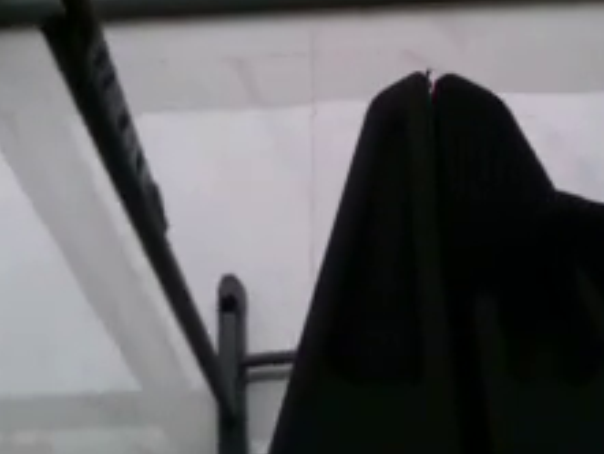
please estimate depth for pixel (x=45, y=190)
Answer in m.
1.40 m
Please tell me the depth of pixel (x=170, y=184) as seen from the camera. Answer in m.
1.39 m
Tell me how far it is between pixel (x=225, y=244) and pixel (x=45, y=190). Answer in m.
0.30 m
